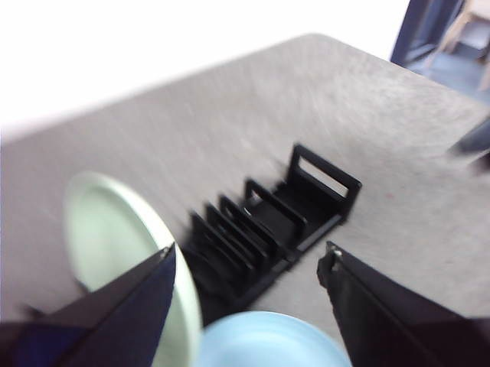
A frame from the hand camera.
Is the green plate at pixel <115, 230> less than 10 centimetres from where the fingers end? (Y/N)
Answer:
N
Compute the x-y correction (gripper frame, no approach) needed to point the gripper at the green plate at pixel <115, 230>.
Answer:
13.4 centimetres to the left / 9.3 centimetres down
